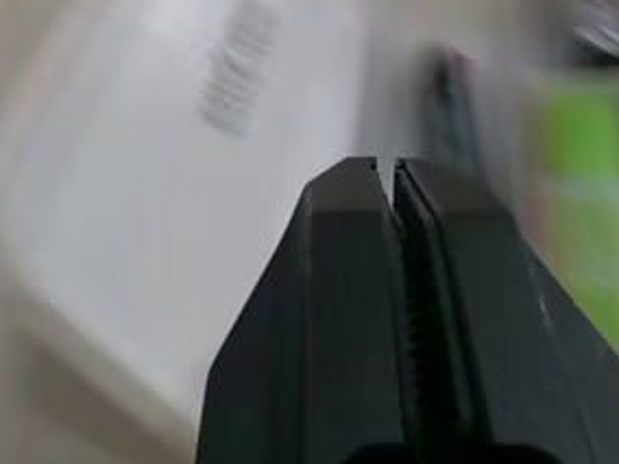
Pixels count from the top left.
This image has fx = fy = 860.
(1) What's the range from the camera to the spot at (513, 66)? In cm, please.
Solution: 27.7 cm
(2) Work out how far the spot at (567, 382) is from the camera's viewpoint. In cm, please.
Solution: 6.5 cm
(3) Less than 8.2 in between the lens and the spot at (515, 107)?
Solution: No
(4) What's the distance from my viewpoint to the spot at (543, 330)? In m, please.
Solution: 0.068 m
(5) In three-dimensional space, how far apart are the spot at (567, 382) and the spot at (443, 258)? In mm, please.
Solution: 15 mm
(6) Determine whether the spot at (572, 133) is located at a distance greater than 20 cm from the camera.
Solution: Yes
